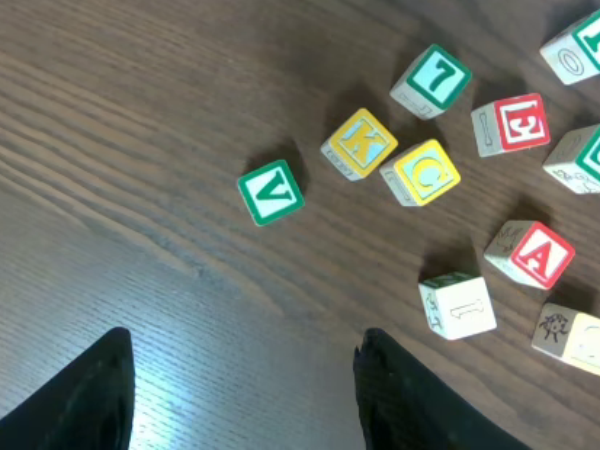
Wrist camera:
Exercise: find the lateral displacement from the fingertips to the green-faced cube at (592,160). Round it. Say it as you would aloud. Eight inches right
